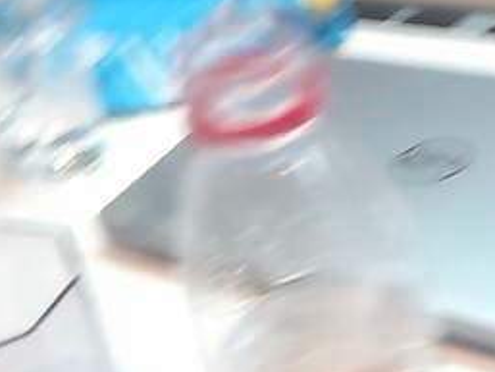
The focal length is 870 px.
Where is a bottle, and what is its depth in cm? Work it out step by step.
Location: (312, 324)
Endpoints: (208, 366), (423, 312)
Apparent size = √((423 − 208)² + (366 − 312)²) = 222 px
Real size ≈ 5.5 cm
Distance from the camera = focal length × real size / apparent size = 870 × 5.5 / 222 = 21.6 cm
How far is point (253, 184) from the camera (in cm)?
20.1
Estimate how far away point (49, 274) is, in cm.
35.7
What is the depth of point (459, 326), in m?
0.395
